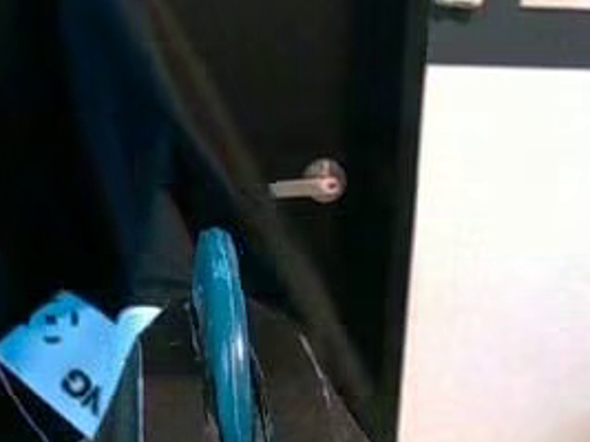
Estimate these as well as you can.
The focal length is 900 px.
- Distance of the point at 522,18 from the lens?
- 119.6 cm
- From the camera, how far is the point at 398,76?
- 118.5 cm
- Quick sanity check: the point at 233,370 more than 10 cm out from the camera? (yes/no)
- no
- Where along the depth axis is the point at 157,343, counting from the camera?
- 8.8 cm
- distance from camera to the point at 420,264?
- 125.0 cm
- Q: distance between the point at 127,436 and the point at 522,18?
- 119.1 cm
